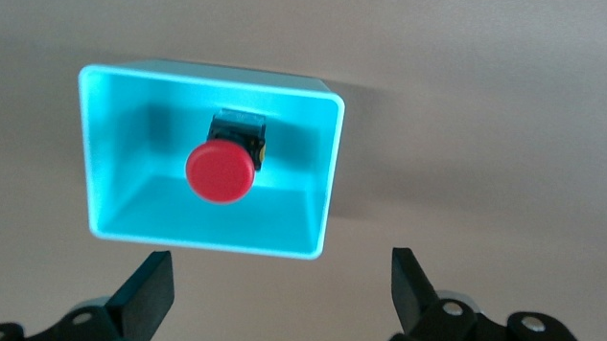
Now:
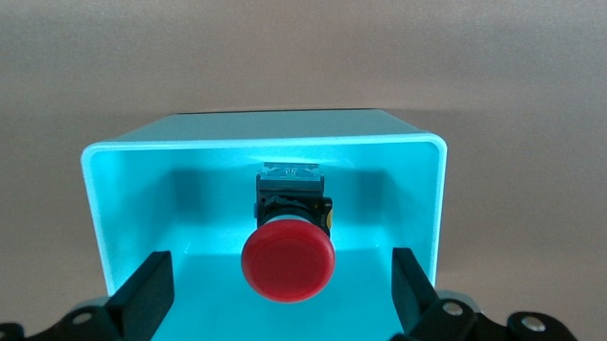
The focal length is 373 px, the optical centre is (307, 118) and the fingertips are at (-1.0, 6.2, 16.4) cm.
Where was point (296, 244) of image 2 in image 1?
[227, 160]
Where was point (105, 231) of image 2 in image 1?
[91, 133]
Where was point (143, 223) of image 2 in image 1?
[120, 137]
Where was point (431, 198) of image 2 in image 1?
[329, 147]
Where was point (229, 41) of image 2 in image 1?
[206, 7]
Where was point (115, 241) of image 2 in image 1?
[97, 143]
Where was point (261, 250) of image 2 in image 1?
[200, 160]
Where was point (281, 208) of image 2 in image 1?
[223, 137]
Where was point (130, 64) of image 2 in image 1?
[126, 14]
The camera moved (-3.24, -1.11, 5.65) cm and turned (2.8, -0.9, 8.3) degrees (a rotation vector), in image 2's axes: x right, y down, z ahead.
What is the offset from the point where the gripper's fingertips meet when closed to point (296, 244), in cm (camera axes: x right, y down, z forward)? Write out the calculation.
Match in image 1: (227, 160)
Lens distortion: small
With the camera's turn undone = (227, 160) rotated by (-2.8, 0.9, -8.3) degrees = (241, 189)
Shift in x = 241 − 296 = -55 px
Pixels from centre = 241 − 307 = -66 px
Depth = (focal length × move right − pixels from centre × move ahead) / shift = (373 × (-3.24) − (-66) × 5.65) / (-55) = (-1208.52 − (-372.9)) / (-55) = -835.62 / (-55) = 15.2 cm
Right of the camera = (x − centre x) × depth / focal length = (296 − 307) × 15.2 / 373 = -0.4 cm
Down from the camera = (y − centre y) × depth / focal length = (244 − 118) × 15.2 / 373 = 5.1 cm
Offset = (right, down, depth) − fingertips = (-0.4, 5.1, 15.2) − (-1.0, 6.2, 16.4) = (0.6, -1.1, -1.2) cm
Between the fingers? maybe
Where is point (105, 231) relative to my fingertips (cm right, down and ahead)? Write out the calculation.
Match in image 1: (91, 133)
Lens distortion: small
With the camera's turn undone = (91, 133) rotated by (-2.8, 0.9, -8.3) degrees = (103, 182)
Shift in y = 182 − 231 = -49 px
Pixels from centre = 182 − 118 = 64 px
Depth = (focal length × move down − pixels from centre × move ahead) / shift = (373 × (-1.11) − 64 × 5.65) / (-49) = (-414.03 − 361.6) / (-49) = -775.63 / (-49) = 15.8 cm
Right of the camera ≈ -8.7 cm
Down from the camera ≈ 4.9 cm
Offset = (right, down, depth) − fingertips = (-8.7, 4.9, 15.8) − (-1.0, 6.2, 16.4) = (-7.7, -1.3, -0.6) cm
Between the fingers? no
